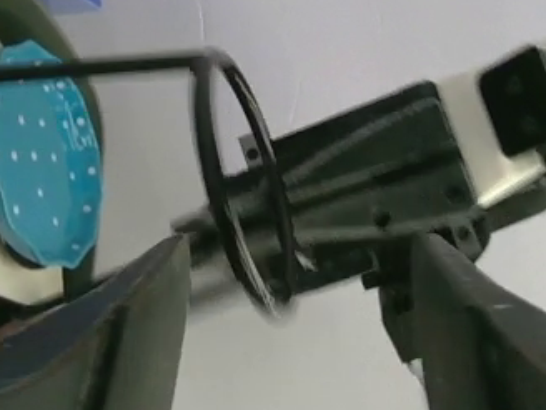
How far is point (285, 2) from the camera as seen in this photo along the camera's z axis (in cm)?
76.3

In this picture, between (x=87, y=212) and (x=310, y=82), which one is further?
(x=310, y=82)

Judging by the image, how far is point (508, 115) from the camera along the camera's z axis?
274 millimetres

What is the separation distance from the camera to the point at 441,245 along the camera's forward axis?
0.443 feet

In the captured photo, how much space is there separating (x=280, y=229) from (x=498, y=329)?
0.16m

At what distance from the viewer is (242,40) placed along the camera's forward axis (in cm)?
77.7

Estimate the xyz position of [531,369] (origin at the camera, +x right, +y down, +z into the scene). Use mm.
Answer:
(30, 19, 75)

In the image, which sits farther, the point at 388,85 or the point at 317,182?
the point at 388,85

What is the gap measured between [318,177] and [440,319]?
0.471 ft

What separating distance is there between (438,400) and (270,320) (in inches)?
27.07

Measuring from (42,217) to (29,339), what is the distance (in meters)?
0.51

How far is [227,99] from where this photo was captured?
0.80 m

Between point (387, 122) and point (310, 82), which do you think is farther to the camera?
point (310, 82)

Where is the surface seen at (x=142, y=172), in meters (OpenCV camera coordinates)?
(-0.162, -0.042, 0.825)

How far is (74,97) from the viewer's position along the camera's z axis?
0.64m

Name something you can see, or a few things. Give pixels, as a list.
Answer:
- tripod leg (15, 72)

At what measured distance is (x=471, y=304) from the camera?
0.330ft

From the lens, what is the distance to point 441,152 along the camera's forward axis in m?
0.27
